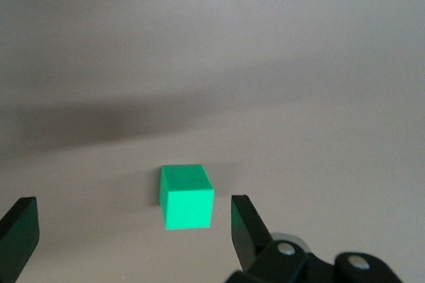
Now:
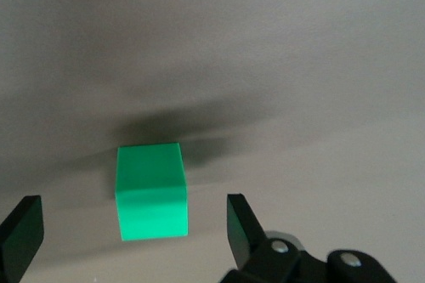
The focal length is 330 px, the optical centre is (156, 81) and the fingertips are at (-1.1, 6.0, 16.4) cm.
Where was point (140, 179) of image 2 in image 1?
[180, 184]
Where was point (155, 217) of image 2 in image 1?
[190, 210]
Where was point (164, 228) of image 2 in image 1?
[195, 218]
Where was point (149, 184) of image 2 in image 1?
[187, 187]
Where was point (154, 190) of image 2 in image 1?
[192, 191]
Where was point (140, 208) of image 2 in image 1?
[181, 203]
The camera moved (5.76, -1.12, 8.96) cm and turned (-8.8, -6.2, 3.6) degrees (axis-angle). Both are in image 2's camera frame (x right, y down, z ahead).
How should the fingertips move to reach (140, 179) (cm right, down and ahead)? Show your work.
In image 1: (180, 184)
Lens distortion: small
With the camera's turn undone = (180, 184) rotated by (8.8, 6.2, -3.6) degrees = (220, 129)
Disparity in x = 220 − 140 = 80 px
Pixels from centre = 220 − 156 = 64 px
Depth = (focal length × move right − pixels from centre × move ahead) ÷ disparity = (330 × 5.76 − 64 × 8.96) ÷ 80 = (1900.8 − 573.44) ÷ 80 = 1327.36 ÷ 80 = 16.6 cm
Right of the camera = (x − centre x) × depth ÷ focal length = (140 − 156) × 16.6 ÷ 330 = -0.8 cm
Down from the camera = (y − centre y) × depth ÷ focal length = (179 − 81) × 16.6 ÷ 330 = 4.9 cm
From the fingertips = (right, down, depth) − fingertips = (-0.8, 4.9, 16.6) − (-1.1, 6.0, 16.4) = (0.3, -1.1, 0.2) cm
Between the fingers? yes
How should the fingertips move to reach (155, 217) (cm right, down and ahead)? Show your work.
In image 1: (190, 210)
Lens distortion: small
With the camera's turn undone = (190, 210) rotated by (8.8, 6.2, -3.6) degrees = (231, 153)
Disparity in x = 231 − 155 = 76 px
Pixels from centre = 231 − 156 = 75 px
Depth = (focal length × move right − pixels from centre × move ahead) ÷ disparity = (330 × 5.76 − 75 × 8.96) ÷ 76 = (1900.8 − 672) ÷ 76 = 1228.8 ÷ 76 = 16.2 cm
Right of the camera = (x − centre x) × depth ÷ focal length = (155 − 156) × 16.2 ÷ 330 = 0.0 cm
Down from the camera = (y − centre y) × depth ÷ focal length = (217 − 81) × 16.2 ÷ 330 = 6.7 cm
From the fingertips = (right, down, depth) − fingertips = (0.0, 6.7, 16.2) − (-1.1, 6.0, 16.4) = (1.1, 0.7, -0.2) cm
Between the fingers? yes
